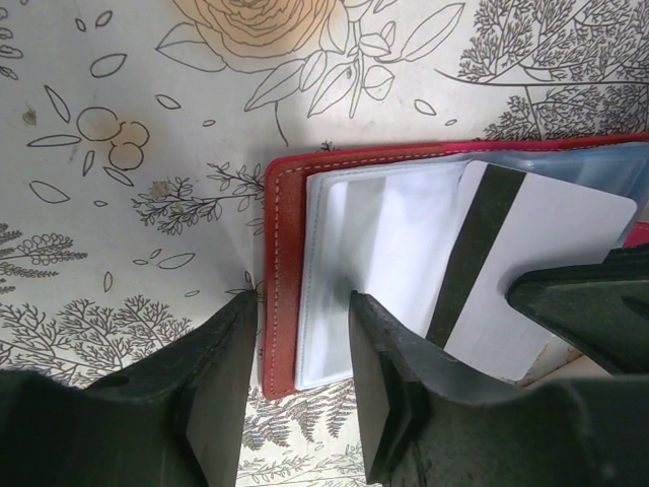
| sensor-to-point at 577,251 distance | 147mm |
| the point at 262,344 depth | 159mm |
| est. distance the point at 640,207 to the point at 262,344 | 156mm |
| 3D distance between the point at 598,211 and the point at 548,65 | 48mm |
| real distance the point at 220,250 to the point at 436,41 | 86mm |
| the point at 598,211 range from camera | 139mm |
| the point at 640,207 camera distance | 174mm |
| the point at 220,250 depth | 134mm |
